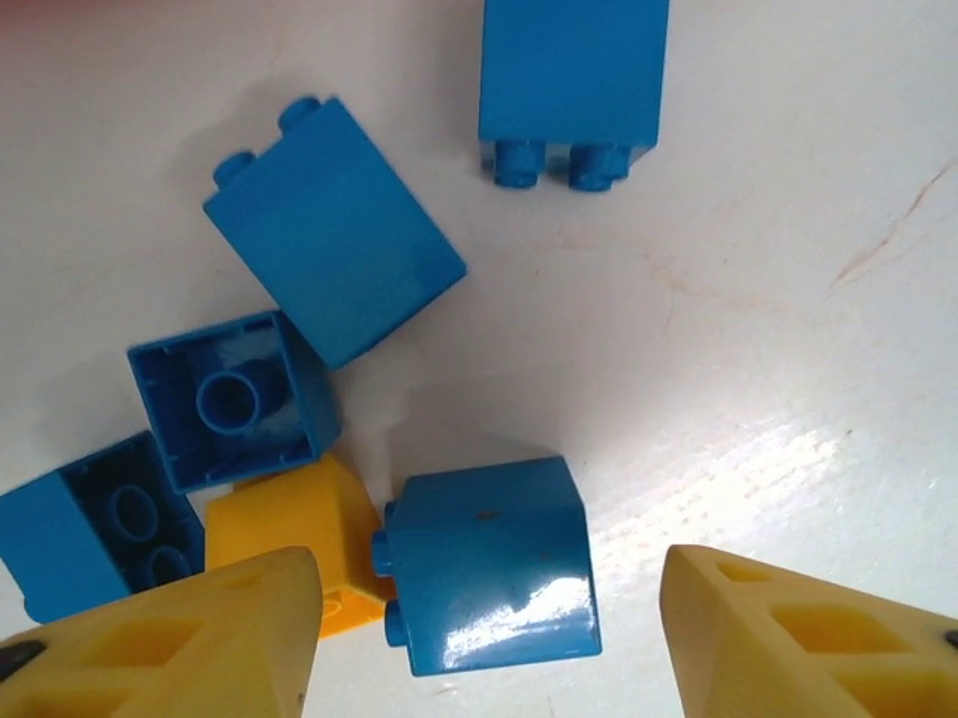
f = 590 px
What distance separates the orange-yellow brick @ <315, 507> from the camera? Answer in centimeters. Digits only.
12.4
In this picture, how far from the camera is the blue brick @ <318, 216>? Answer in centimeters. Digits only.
10.5
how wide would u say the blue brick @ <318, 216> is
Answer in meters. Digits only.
0.031
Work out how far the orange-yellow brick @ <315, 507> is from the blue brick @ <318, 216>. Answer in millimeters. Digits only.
60
